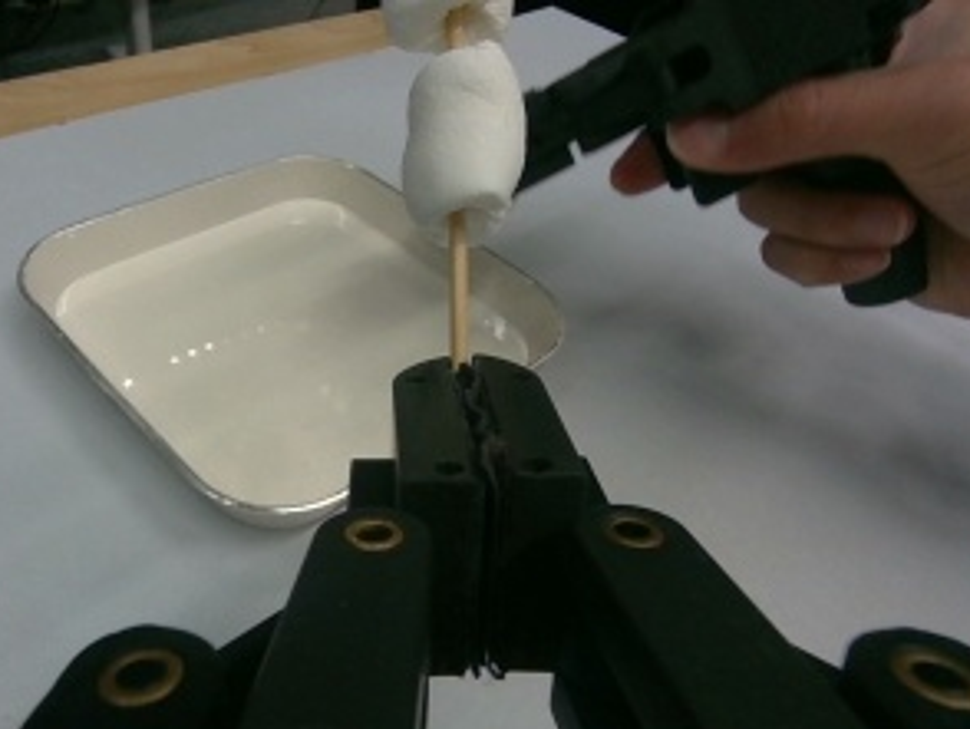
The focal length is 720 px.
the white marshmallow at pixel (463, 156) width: 2.4 centimeters
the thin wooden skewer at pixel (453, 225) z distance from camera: 15.3 centimeters
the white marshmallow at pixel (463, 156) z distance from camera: 14.2 centimeters
